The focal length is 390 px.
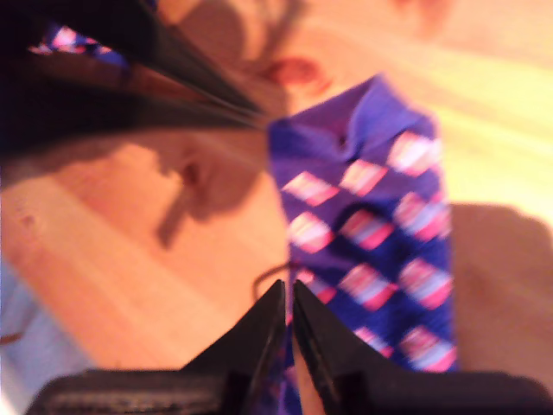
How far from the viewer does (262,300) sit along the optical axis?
112mm

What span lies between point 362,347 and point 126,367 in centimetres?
23.5

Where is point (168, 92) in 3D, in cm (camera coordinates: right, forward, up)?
(-3.9, 13.5, 3.9)

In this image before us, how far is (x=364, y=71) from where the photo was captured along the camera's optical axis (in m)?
0.23

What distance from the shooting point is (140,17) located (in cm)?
11.6

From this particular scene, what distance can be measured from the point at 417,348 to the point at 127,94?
0.15 m

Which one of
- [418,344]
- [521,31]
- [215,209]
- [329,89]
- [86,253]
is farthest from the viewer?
[86,253]

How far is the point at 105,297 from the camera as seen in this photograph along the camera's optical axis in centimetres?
29.0

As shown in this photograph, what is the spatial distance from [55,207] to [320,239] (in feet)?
0.82

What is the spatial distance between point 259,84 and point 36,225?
0.23 m

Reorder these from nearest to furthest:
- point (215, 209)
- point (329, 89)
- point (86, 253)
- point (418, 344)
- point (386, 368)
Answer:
point (386, 368), point (418, 344), point (329, 89), point (215, 209), point (86, 253)

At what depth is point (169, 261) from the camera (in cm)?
26.9

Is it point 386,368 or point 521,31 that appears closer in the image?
point 386,368

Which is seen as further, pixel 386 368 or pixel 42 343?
pixel 42 343

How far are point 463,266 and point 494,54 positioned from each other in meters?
0.11

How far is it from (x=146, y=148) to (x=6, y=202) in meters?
0.17

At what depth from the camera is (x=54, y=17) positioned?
0.338 feet

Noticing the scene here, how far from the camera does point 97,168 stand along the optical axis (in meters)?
0.32

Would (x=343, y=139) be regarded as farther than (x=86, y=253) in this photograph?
No

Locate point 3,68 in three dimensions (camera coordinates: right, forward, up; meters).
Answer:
(-0.074, 0.105, 0.037)

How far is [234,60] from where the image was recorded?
27.2cm

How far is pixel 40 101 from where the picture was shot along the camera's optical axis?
0.11 meters

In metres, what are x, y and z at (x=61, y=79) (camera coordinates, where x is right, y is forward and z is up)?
(-0.063, 0.113, 0.036)
